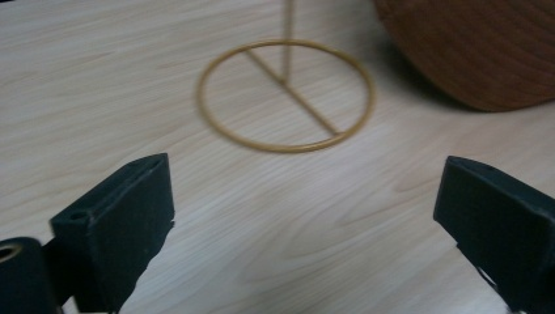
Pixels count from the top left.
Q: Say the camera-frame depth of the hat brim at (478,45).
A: 0.215 m
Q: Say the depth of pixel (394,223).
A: 0.179 m
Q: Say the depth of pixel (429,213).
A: 0.183 m
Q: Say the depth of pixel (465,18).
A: 0.208 m
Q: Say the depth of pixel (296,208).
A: 0.186 m
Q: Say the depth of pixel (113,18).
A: 0.354 m
